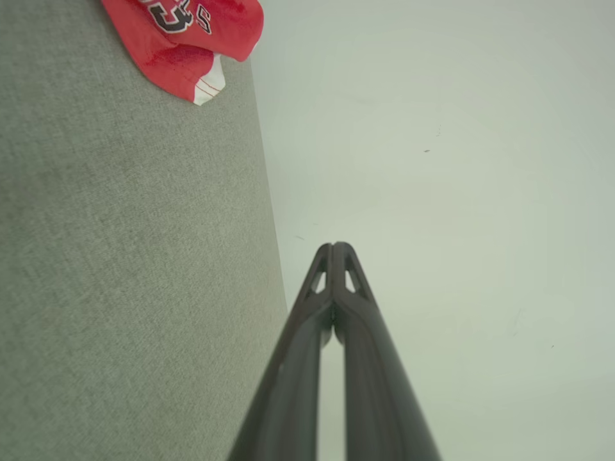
From the look of it, pixel (365, 61) is 18.7 inches from the camera.
Along the camera's viewing axis, the garment at (188, 45) is 7.8 inches out.
From where the picture was taken, pixel (183, 48) is about 7.7 inches away.
The distance from the camera to pixel (98, 136) comes out to 6.0 inches.
